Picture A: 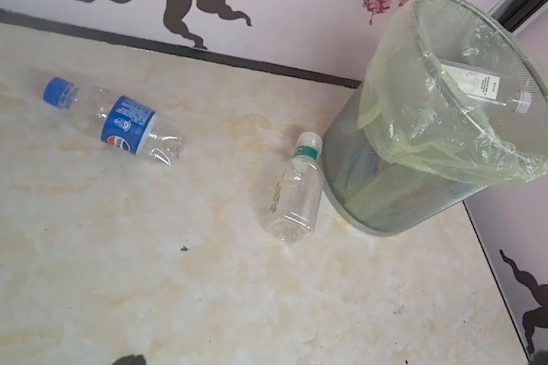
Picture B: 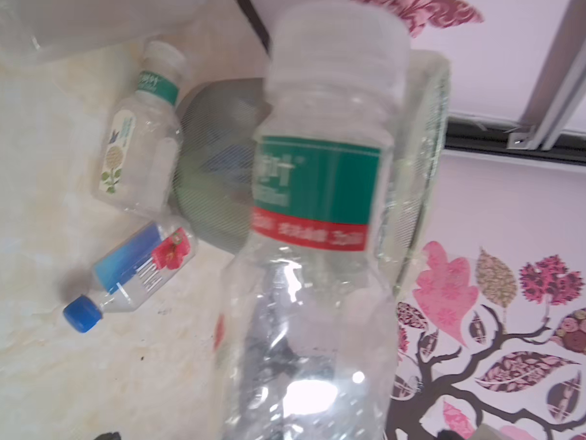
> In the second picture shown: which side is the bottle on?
left
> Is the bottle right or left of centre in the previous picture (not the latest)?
left
